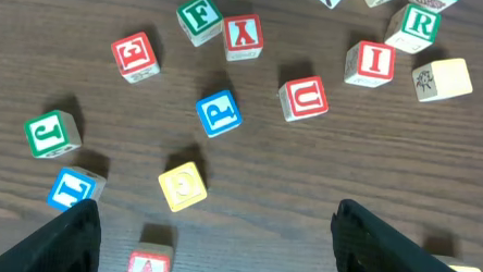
Which way do you shift the gripper sideways to narrow the gap between it and the yellow cube at (181, 181)?

left

Direction check: does moving the red-framed cube at (132, 50) to the yellow-topped cube at (442, 77) mean going left or right in the image?

right

Can you tell me whether moving the gripper 4.5 inches forward would bring its fingertips beyond the yellow-topped cube at (442, 77)?

Nope.

Would the fingertips stop short of the red-framed cube at (132, 50) with the gripper advancing 3.5 inches?

Yep.

